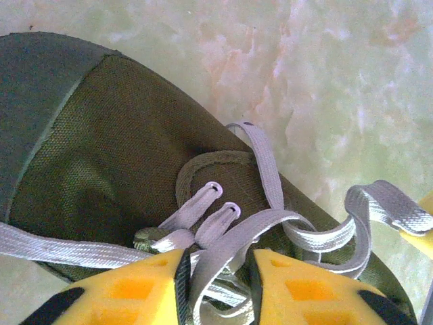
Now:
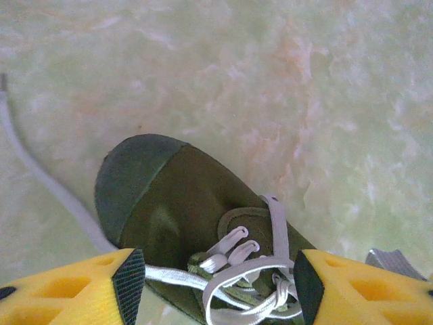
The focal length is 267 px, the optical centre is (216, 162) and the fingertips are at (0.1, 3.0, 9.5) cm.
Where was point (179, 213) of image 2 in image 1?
[112, 166]
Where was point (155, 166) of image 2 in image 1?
[60, 91]
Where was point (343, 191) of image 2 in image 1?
[331, 119]
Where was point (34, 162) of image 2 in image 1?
out of view
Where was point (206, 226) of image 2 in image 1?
[158, 185]
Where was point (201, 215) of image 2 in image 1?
[148, 168]
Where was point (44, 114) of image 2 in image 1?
out of view
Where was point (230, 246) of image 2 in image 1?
[197, 215]
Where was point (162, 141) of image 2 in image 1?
[70, 47]
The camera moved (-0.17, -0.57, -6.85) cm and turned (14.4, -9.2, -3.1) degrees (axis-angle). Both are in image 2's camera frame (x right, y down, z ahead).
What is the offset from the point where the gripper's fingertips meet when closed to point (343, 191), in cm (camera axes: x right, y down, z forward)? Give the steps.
In image 1: (331, 119)
Lens distortion: small
With the camera's turn undone = (331, 119) rotated by (-14.4, 9.2, 3.1) degrees = (386, 194)
Shift in x = 386 − 343 = 43 px
Pixels from centre = 386 − 216 = 170 px
Depth = (focal length × move right − pixels from centre × move ahead) / shift = (267 × (-0.17) − 170 × (-6.85)) / 43 = (-45.39 − (-1164.5)) / 43 = 1119.11 / 43 = 26.0 cm
Right of the camera = (x − centre x) × depth / focal length = (343 − 216) × 26.0 / 267 = 12.4 cm
Down from the camera = (y − centre y) × depth / focal length = (191 − 162) × 26.0 / 267 = 2.8 cm
Offset = (right, down, depth) − fingertips = (12.4, 2.8, 26.0) − (0.1, 3.0, 9.5) = (12.3, -0.2, 16.5) cm
Between the fingers? no
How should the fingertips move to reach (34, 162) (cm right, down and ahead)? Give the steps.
In image 1: out of view, so can't triangulate
Depth by eye ≈ 20.5 cm
Right of the camera ≈ -14.2 cm
Down from the camera ≈ 0.0 cm
Offset = (right, down, depth) − fingertips = (-14.2, 0.0, 20.5) − (0.1, 3.0, 9.5) = (-14.3, -3.0, 11.0) cm
Between the fingers? no
